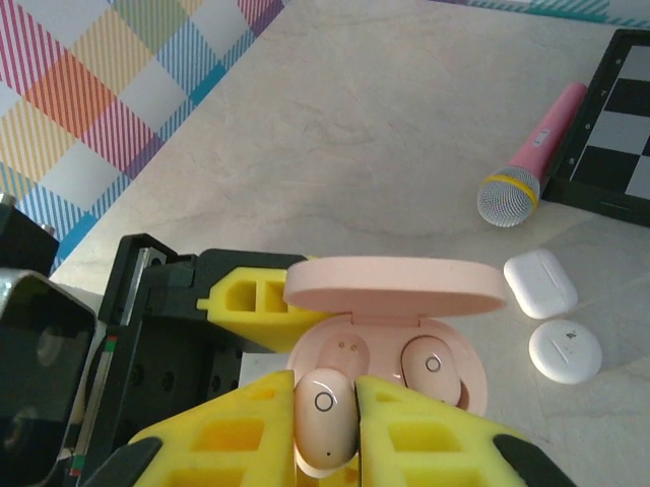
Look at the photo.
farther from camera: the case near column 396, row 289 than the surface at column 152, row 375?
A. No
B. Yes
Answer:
A.
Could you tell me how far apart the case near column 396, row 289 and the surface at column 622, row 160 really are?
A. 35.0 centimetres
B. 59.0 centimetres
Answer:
A.
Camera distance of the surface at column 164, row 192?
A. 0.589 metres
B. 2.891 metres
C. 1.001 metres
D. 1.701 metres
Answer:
A.
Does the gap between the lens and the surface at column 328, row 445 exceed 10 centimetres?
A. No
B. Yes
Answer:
A.
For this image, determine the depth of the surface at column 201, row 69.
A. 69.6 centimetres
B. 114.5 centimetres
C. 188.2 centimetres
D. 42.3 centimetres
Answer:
A.
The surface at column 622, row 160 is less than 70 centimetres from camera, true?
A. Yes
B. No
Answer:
A.
